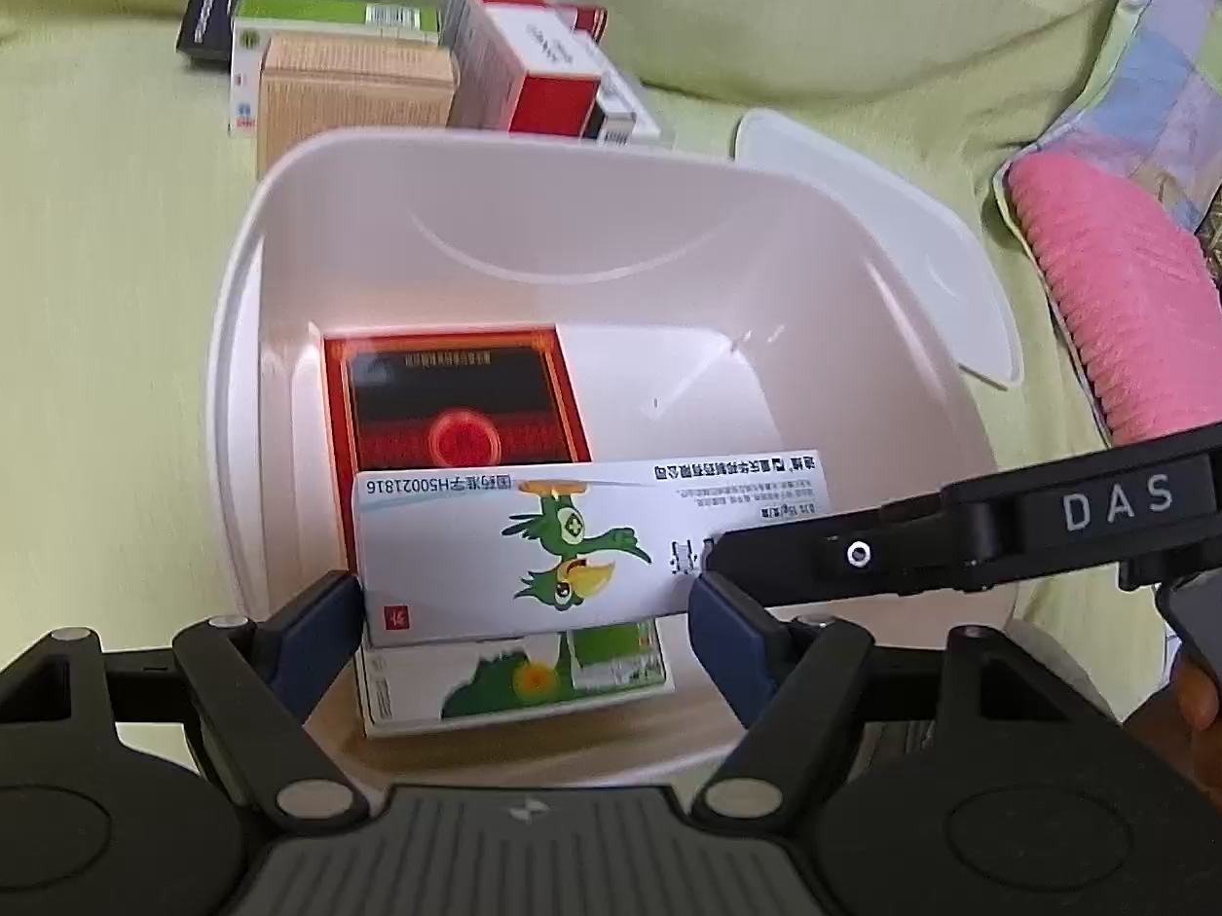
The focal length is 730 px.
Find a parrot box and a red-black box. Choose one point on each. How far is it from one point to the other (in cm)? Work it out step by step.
Parrot box: at (532, 551), depth ≈ 15.8 cm
Red-black box: at (456, 405), depth ≈ 31.7 cm
Gap in the image plane ≈ 4.9 cm
Depth gap = 31.7 − 15.8 = 15.9 cm
Distance = √(gap in the image plane² + depth gap²) = √(4.9² + 15.9²) = 16.6 cm
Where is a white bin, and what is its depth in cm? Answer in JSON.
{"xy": [240, 327], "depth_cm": 21.0}
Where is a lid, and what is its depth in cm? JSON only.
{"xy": [902, 239], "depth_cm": 54.3}
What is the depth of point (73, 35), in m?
0.434
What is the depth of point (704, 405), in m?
0.378
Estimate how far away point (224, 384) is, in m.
0.197
